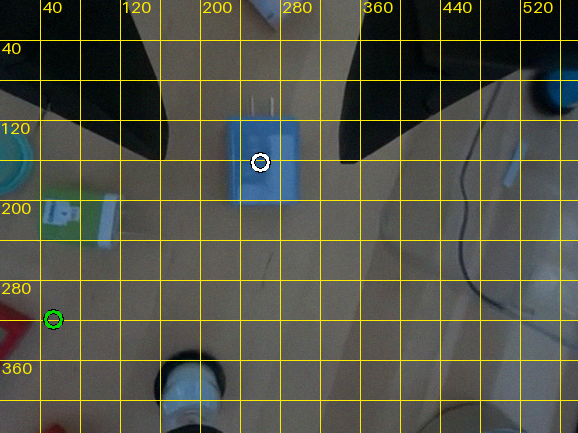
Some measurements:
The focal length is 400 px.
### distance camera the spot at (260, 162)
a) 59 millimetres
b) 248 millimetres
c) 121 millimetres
b)

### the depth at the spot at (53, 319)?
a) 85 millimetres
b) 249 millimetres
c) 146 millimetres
b)

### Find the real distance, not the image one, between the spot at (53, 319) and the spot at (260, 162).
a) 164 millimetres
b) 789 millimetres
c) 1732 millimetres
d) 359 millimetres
a)

